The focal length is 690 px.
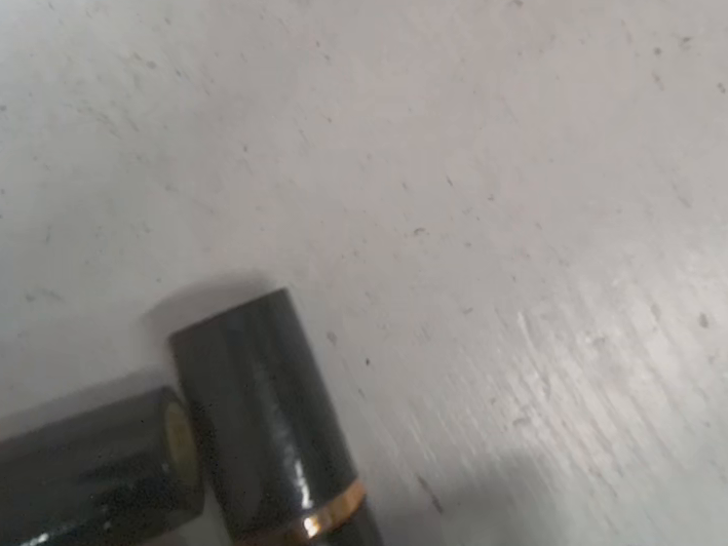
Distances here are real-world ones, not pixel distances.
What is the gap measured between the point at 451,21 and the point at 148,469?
8.5 centimetres

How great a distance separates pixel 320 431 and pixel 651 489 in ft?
0.196

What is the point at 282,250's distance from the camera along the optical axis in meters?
0.121

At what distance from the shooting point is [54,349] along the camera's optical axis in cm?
11.9

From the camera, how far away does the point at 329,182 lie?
4.76 inches

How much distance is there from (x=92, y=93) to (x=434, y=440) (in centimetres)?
8.1

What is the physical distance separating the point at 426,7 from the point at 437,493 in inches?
3.15

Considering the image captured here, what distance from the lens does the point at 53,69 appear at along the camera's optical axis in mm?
118

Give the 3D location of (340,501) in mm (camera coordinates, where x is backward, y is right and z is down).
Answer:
(-109, -3, 32)

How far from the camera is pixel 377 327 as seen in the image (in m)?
0.121

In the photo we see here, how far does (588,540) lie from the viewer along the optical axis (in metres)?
0.123

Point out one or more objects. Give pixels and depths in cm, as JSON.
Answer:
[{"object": "gold-banded black lipstick", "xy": [294, 529], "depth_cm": 10.7}]

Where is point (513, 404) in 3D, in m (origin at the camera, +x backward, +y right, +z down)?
(-0.123, 0.027, 0.021)

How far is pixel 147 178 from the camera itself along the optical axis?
11.9 cm

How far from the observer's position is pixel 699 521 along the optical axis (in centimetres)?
12.4
